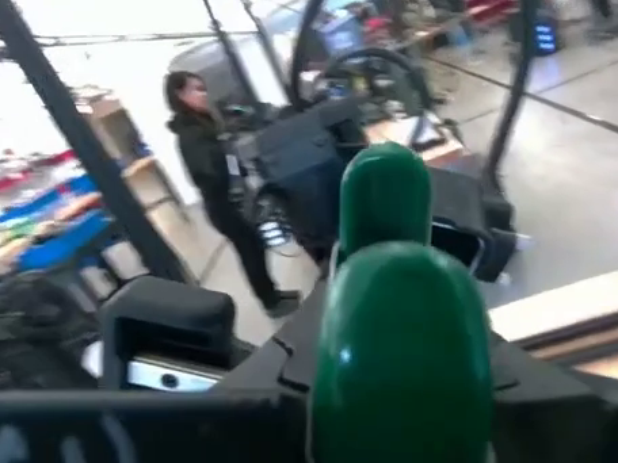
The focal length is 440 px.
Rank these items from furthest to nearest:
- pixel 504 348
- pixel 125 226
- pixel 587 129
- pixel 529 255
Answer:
pixel 587 129, pixel 529 255, pixel 125 226, pixel 504 348

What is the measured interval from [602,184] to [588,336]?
2469 millimetres

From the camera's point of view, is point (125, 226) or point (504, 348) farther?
point (125, 226)

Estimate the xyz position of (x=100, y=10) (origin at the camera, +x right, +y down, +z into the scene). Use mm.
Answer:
(-2219, -2372, 4786)

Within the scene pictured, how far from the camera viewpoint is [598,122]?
3.404m

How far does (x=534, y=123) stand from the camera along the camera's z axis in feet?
13.014

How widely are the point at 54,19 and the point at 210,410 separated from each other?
5.766m

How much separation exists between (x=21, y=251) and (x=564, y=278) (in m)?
3.444

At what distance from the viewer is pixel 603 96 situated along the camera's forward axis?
12.233 feet

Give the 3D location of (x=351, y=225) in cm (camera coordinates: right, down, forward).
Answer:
(0.9, -0.1, 8.9)

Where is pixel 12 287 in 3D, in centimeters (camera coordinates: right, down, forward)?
(-106.5, 20.3, 164.3)

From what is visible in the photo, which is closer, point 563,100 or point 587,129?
point 587,129

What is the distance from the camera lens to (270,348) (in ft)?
0.233

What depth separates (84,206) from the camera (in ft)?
13.244

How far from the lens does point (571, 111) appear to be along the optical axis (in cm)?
381.6

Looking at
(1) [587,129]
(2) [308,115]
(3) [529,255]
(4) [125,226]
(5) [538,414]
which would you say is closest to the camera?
(5) [538,414]

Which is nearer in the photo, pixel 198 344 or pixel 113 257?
pixel 198 344

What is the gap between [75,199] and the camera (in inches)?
169.37

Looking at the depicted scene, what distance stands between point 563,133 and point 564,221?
4.638 ft

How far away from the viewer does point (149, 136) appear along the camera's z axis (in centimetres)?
540.7

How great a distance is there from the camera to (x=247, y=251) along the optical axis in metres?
2.673

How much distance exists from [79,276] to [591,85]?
15.733ft

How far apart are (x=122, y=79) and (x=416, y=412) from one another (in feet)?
18.952
